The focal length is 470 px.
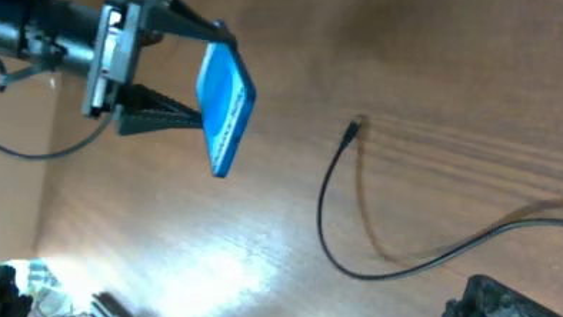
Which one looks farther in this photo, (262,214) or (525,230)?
(262,214)

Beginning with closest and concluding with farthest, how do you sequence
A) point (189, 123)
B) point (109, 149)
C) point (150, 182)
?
point (189, 123)
point (150, 182)
point (109, 149)

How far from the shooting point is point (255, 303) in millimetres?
517

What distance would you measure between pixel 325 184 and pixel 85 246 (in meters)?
0.559

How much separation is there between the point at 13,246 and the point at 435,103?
95.1cm

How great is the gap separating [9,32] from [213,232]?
0.330m

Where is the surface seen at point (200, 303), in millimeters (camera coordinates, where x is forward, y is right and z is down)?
(583, -101, 179)

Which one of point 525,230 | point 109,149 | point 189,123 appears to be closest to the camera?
point 525,230

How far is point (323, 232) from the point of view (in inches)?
18.06

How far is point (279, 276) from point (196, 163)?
0.633 feet

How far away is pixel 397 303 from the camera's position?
403mm

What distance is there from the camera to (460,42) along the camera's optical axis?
1.233 feet

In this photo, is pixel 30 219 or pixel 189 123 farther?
pixel 30 219

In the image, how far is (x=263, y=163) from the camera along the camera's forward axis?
0.520 meters

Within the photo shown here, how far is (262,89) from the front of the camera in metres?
0.529

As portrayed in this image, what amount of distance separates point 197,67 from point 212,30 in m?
0.257

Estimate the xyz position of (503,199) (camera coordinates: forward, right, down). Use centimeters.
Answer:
(35.0, 15.9, 2.9)

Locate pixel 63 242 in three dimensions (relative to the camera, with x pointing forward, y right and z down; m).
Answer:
(0.894, -0.430, 0.165)

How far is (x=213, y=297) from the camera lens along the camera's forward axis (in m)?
0.566

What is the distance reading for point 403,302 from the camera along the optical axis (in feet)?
1.311

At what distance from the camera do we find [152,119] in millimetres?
380

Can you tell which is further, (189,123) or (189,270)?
(189,270)

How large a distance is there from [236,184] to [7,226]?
0.682 metres
